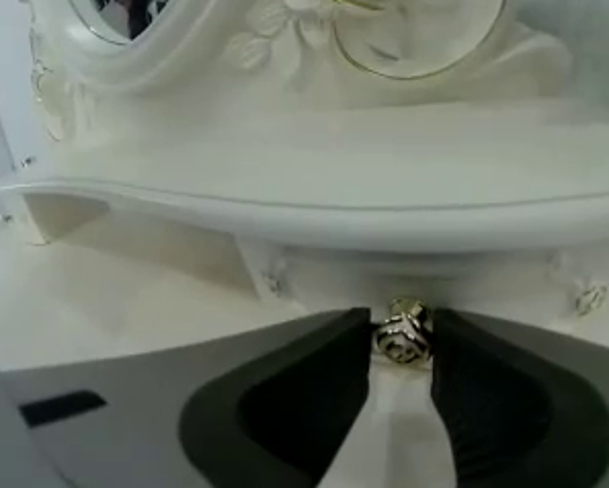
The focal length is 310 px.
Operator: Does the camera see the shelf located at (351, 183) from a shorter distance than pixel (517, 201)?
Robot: No.
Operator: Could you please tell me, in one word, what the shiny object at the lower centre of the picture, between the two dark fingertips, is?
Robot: Knob
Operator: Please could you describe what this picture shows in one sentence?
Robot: A gripper with dark fingertips is at the gold knob of a small drawer on an ornate, cream-white piece of furniture with carved floral decoration.
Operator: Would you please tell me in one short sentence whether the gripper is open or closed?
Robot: The gripper is partly closed, with its fingers on either side of a gold knob.
